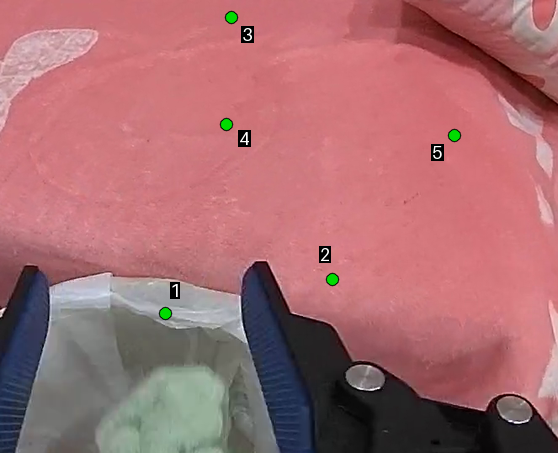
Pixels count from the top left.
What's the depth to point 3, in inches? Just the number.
22.9

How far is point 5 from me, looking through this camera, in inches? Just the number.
17.5

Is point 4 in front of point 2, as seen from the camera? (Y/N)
N

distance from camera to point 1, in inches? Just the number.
13.2

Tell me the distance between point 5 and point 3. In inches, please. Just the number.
11.9

